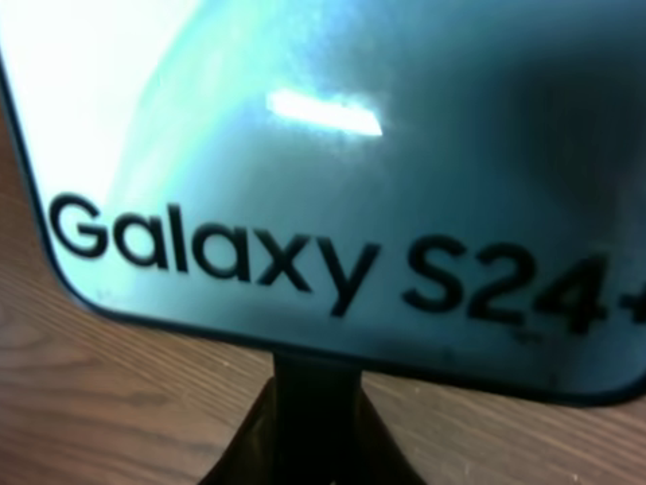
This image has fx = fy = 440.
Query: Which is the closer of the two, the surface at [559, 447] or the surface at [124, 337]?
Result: The surface at [559, 447] is closer to the camera.
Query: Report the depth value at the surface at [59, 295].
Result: Looks like 0.25 m.
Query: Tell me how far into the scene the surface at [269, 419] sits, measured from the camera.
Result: About 0.07 m from the camera.
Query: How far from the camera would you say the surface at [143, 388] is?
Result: Roughly 0.23 m.
